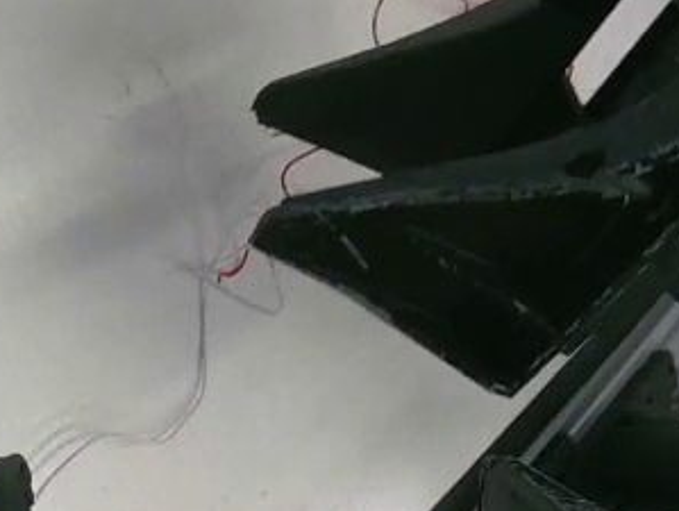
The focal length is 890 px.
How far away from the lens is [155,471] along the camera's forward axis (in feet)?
1.004

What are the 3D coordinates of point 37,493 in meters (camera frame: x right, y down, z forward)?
(-0.096, 0.075, 0.270)

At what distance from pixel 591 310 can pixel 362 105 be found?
0.096 m

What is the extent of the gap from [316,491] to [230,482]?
1.96 inches

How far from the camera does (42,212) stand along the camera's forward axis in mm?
281

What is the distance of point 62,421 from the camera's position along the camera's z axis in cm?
28.0

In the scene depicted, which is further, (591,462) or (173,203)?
(591,462)

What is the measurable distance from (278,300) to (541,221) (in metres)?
0.166

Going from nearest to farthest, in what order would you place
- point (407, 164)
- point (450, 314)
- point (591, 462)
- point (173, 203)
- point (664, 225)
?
point (664, 225)
point (450, 314)
point (407, 164)
point (173, 203)
point (591, 462)

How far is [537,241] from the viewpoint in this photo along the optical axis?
0.217 meters

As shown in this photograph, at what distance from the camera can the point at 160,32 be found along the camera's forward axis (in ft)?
1.062

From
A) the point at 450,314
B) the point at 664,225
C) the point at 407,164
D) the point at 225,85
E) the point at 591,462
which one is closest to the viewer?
the point at 664,225

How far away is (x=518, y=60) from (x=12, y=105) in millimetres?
153

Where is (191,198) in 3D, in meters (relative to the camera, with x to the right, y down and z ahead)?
(-0.054, -0.020, 0.329)

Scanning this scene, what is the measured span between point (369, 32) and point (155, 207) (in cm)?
14.8

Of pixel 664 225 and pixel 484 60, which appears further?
pixel 484 60

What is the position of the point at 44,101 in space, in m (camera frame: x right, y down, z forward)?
(-0.094, -0.049, 0.285)

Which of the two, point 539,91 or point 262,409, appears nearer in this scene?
point 539,91

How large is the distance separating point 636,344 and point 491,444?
0.185m

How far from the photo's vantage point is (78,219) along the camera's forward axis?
291mm

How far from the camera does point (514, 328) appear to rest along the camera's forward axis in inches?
9.13

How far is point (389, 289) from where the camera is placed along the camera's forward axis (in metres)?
0.229

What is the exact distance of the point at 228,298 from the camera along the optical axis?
1.113 feet
